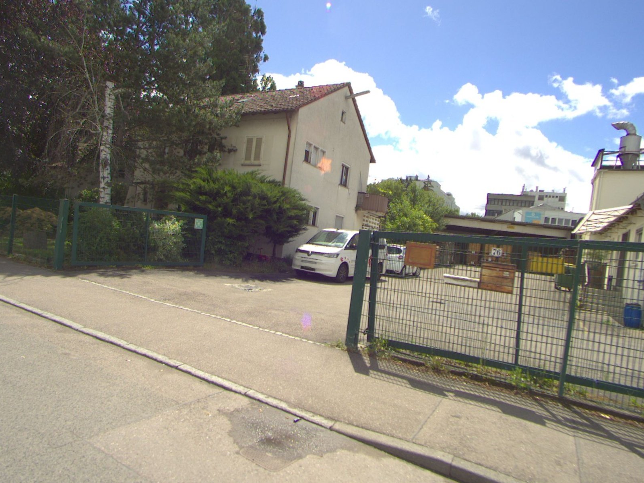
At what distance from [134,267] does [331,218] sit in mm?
11934

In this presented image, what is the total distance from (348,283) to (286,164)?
6294mm

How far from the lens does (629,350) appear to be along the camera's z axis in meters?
8.07

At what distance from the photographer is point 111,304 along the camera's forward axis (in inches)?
274

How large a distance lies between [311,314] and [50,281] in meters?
5.75

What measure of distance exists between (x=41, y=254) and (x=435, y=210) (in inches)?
1332

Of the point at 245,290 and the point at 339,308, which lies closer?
the point at 339,308

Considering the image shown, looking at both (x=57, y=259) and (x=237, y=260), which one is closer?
(x=57, y=259)

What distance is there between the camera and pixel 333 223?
21535mm

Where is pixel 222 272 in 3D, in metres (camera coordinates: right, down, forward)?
(-3.31, 0.99, 13.06)

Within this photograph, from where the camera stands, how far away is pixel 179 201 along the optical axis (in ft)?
44.5

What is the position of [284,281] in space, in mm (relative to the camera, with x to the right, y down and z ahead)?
(-1218, 1254, 12670)

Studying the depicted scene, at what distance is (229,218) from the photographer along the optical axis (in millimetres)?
13537

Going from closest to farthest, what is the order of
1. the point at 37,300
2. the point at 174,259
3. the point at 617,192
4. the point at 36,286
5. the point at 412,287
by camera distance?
the point at 37,300
the point at 36,286
the point at 174,259
the point at 412,287
the point at 617,192

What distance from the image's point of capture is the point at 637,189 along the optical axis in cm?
2183

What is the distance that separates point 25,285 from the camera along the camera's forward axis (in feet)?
25.1

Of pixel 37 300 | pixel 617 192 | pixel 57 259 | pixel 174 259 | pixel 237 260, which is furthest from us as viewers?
pixel 617 192

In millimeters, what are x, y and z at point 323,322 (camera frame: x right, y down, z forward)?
(15, 1432, 7288)

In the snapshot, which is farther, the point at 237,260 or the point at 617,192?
the point at 617,192

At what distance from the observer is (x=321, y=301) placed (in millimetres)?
9631

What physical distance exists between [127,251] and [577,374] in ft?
35.3

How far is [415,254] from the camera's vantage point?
17.5 ft

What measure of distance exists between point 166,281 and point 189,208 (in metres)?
4.30
